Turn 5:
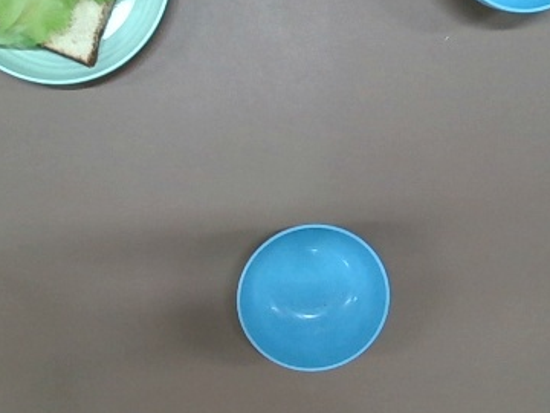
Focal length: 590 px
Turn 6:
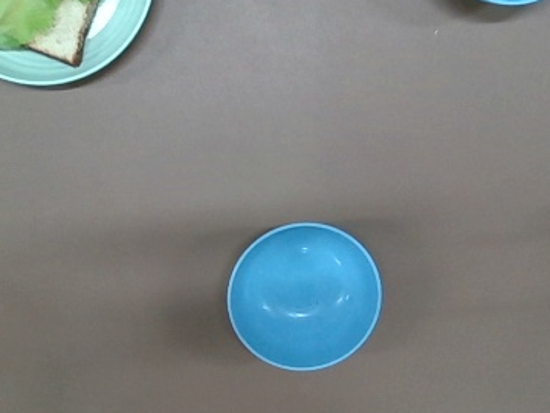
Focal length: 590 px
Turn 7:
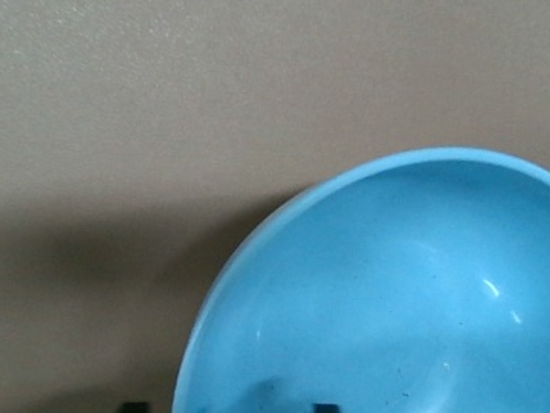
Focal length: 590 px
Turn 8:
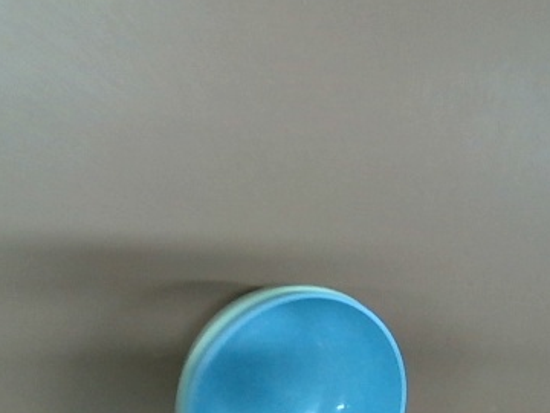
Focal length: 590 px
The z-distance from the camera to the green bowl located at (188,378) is 328 mm.
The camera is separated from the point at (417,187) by 398 mm.
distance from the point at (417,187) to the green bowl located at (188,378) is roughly 193 mm
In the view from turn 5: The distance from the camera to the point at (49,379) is 569 mm.
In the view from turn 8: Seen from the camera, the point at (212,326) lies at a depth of 342 mm.
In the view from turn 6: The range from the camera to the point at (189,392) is 574 mm.
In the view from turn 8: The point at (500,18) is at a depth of 401 mm.
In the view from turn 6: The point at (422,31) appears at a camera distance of 527 mm.
